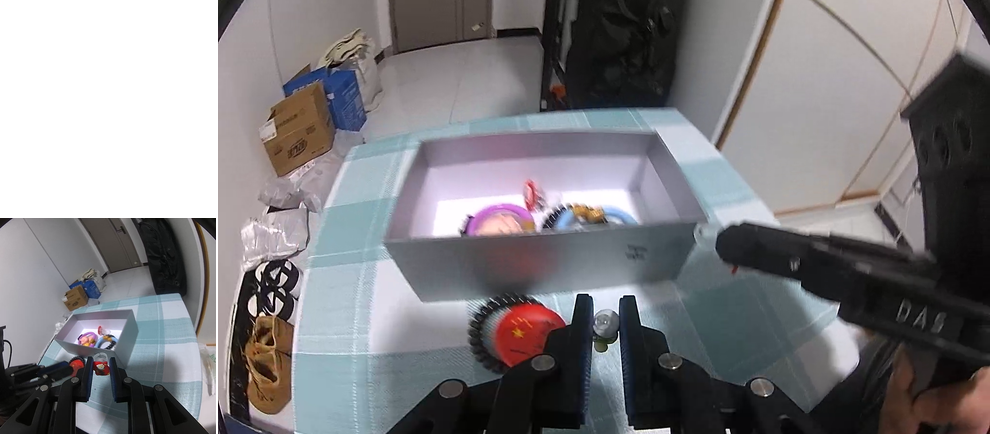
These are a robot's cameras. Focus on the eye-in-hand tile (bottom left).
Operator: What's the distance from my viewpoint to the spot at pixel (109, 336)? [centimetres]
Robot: Roughly 23.2 cm.
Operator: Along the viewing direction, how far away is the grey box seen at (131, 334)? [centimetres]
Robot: Roughly 18.7 cm from the viewpoint.
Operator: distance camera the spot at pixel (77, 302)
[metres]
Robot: Estimated at 1.176 m.
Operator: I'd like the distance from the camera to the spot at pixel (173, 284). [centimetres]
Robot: Roughly 33.4 cm from the viewpoint.
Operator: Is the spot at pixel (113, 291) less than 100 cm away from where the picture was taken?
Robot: no
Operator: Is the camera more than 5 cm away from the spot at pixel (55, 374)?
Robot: yes
